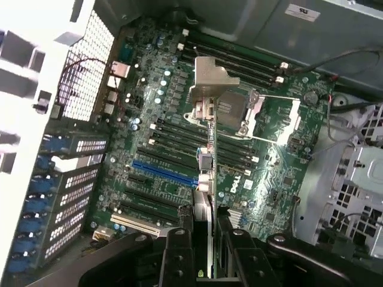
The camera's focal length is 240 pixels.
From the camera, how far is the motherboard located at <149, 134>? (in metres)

0.320 m

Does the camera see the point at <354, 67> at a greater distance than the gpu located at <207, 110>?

Yes

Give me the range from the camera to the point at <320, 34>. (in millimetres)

252 mm

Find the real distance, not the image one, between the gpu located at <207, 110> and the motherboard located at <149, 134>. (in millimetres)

188 mm

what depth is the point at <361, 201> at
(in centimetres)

30.9 cm

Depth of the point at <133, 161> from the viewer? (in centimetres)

33.2 cm

